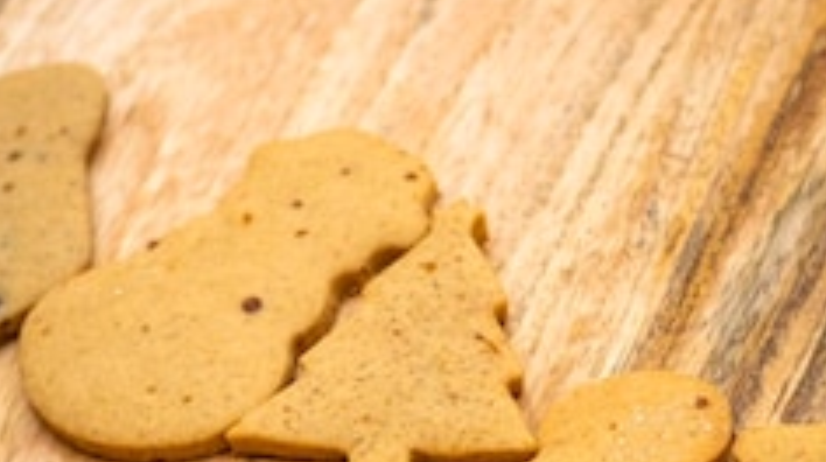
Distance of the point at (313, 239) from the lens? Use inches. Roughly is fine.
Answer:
30 in
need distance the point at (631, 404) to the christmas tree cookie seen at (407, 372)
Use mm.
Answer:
44 mm
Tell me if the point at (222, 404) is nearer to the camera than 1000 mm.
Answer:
Yes
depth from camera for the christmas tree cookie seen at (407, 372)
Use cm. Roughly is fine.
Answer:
74 cm
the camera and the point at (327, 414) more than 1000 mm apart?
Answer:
No
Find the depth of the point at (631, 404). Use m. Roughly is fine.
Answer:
0.73 m
